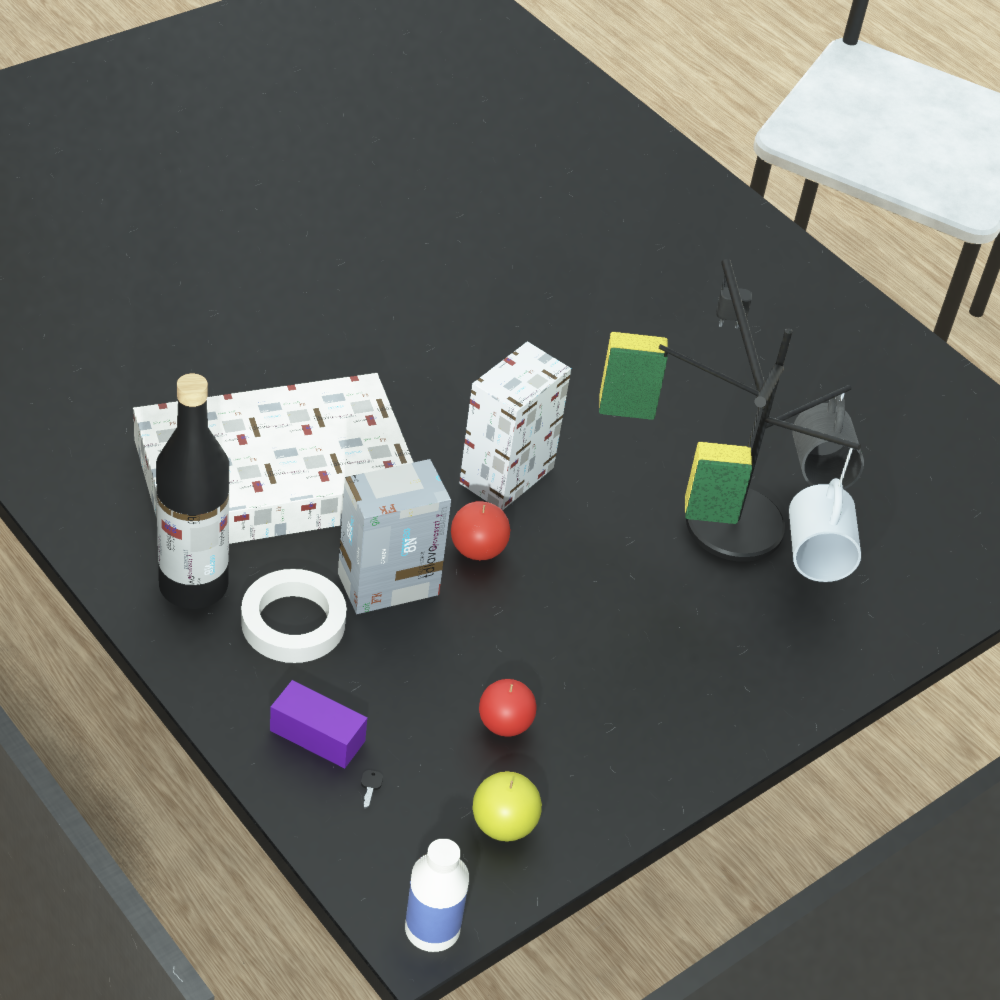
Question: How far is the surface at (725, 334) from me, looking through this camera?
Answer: 260 cm

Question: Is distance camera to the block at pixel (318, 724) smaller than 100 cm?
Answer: No

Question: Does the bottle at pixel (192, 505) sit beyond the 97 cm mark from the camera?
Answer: Yes

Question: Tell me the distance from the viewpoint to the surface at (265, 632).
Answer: 215 cm

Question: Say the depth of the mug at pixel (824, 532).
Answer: 222 cm

